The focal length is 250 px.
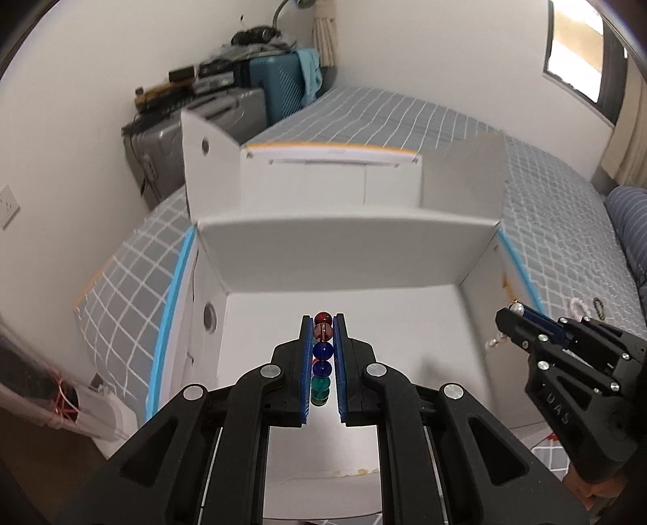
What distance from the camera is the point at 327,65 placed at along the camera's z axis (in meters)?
0.833

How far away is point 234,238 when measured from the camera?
232 millimetres

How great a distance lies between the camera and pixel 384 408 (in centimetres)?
6.0

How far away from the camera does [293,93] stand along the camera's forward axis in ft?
2.623

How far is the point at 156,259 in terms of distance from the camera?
0.329 m

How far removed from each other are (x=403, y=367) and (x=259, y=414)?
240 millimetres

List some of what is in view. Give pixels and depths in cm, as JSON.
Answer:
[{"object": "open white cardboard box", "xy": [344, 250], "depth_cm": 25.9}]

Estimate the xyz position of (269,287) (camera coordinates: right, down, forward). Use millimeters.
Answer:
(-64, 27, 301)

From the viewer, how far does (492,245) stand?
25.0 cm

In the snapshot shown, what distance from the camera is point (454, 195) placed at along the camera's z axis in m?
0.333

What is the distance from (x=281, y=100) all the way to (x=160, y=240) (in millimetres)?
709

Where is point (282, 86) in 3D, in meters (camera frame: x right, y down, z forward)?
(-0.144, -0.652, 0.726)

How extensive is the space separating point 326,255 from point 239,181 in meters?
0.254

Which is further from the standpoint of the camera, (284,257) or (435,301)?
(435,301)

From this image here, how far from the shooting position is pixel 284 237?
0.238m

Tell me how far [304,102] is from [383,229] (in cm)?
89.5

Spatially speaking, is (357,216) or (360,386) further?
(357,216)

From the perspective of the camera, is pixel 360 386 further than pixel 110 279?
No
